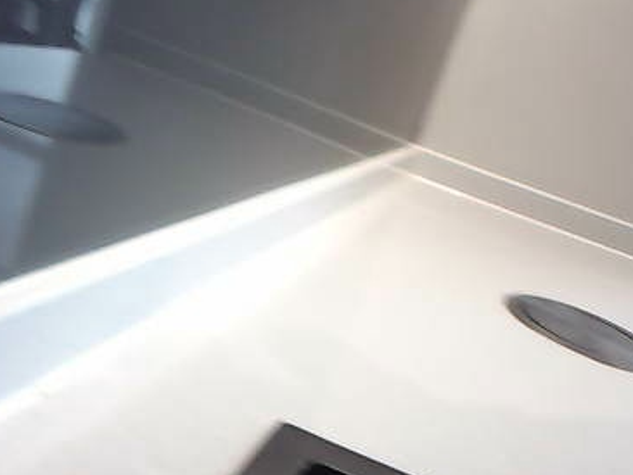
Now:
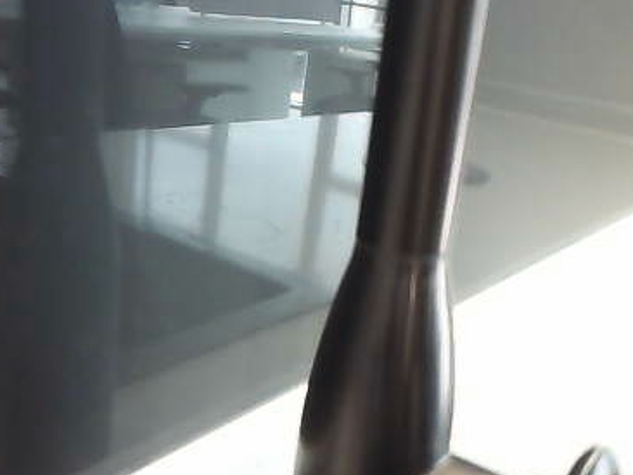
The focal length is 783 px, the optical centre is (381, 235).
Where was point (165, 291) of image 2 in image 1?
out of view
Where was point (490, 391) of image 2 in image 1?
[62, 374]
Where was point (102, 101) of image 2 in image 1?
out of view
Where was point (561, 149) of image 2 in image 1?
[180, 118]
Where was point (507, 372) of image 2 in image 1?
[88, 353]
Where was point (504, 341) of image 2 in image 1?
[85, 319]
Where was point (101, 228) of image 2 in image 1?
out of view
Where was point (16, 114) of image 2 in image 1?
out of view
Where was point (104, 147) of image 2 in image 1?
out of view
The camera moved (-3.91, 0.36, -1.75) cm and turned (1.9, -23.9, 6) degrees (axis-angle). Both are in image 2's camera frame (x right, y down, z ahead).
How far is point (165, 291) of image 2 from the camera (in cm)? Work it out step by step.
Same point in image 1: out of view, so can't triangulate
Depth by eye ≈ 25.0 cm
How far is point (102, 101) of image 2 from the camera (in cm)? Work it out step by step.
Same point in image 1: out of view, so can't triangulate
Depth by eye ≈ 21.1 cm
